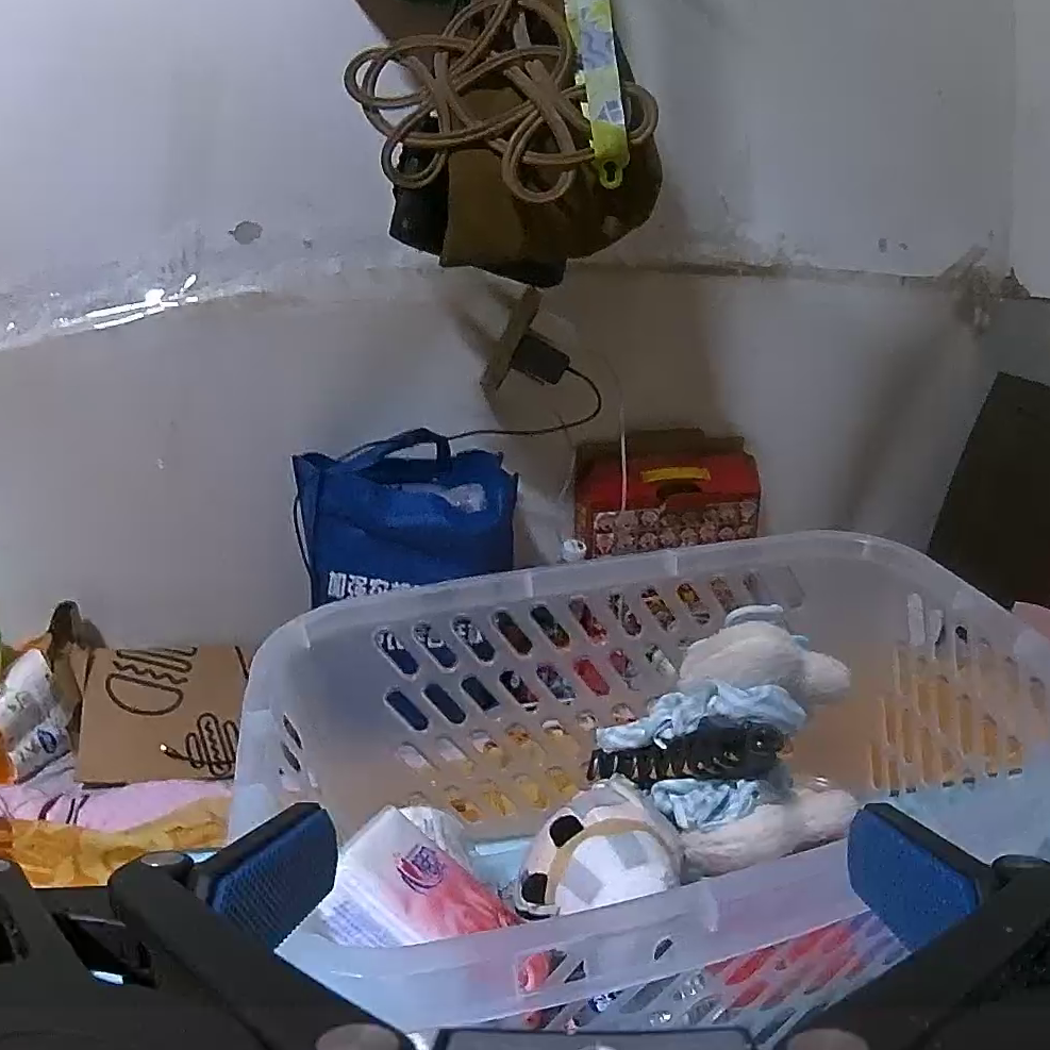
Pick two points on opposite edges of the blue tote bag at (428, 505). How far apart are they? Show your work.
Real size ≈ 27.7 cm
Edge pixels: (296, 531), (520, 488)
Size in pixels = √((520 − 296)² + (531 − 488)²) = 228 px
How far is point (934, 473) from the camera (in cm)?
131.1
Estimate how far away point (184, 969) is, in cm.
6.9
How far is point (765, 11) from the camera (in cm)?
85.7
